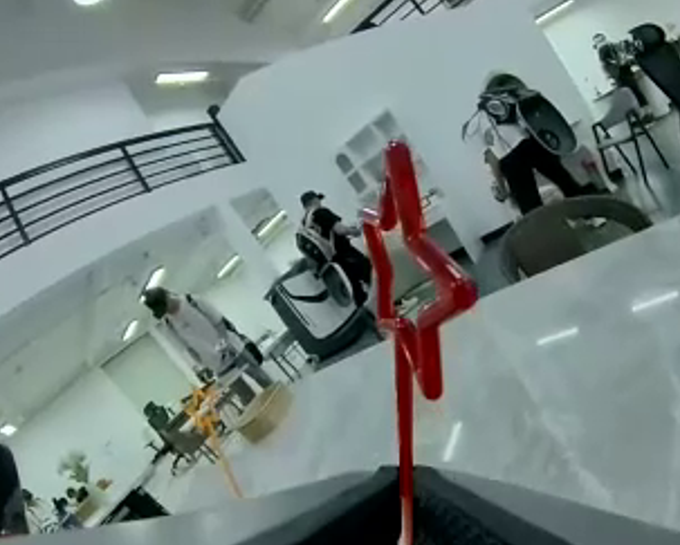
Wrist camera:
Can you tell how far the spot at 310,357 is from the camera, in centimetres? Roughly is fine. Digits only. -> 404
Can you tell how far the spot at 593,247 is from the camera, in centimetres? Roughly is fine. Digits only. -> 104
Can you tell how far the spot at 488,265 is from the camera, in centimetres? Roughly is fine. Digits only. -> 304
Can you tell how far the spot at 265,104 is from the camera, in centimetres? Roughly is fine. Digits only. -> 435
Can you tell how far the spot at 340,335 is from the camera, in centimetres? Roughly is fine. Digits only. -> 376
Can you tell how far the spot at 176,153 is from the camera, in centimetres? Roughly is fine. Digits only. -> 451
